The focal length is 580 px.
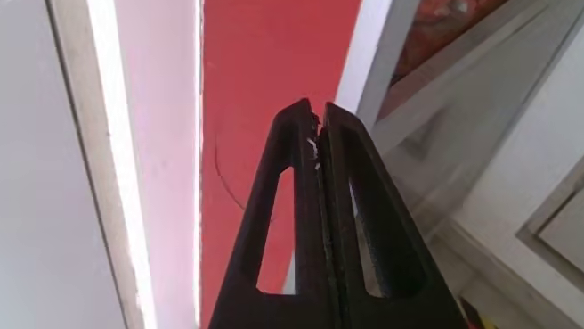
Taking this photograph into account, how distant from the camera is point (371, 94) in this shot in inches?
16.60

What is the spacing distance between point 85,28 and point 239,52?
0.129 meters

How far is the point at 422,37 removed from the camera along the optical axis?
0.559 metres

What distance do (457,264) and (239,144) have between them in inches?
49.71

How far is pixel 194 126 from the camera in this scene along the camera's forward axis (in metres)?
0.604

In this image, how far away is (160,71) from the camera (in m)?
0.514

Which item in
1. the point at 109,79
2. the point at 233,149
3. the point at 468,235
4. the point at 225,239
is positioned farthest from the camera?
the point at 468,235

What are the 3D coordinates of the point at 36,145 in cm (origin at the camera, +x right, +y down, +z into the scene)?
(-23.0, -1.7, 51.4)

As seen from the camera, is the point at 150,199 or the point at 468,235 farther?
the point at 468,235

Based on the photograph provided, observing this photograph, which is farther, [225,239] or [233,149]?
[225,239]

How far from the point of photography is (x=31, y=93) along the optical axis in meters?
0.470

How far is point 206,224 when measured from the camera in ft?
2.447

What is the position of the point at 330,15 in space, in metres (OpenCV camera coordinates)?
(0.027, -0.101, 0.393)

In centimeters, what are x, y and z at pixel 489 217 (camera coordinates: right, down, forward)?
(50.3, 13.5, 150.1)

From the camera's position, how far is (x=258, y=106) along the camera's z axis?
0.514 m

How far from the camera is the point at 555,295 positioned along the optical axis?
5.072 feet

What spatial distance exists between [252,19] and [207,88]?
121mm

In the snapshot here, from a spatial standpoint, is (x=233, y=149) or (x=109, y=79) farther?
(x=233, y=149)

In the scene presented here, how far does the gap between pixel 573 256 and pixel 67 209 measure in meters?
1.248

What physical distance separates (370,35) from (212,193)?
35.9 centimetres

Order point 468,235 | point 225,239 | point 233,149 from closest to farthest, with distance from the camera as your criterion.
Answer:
point 233,149, point 225,239, point 468,235

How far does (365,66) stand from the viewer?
394 millimetres

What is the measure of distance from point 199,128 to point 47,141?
0.512 feet
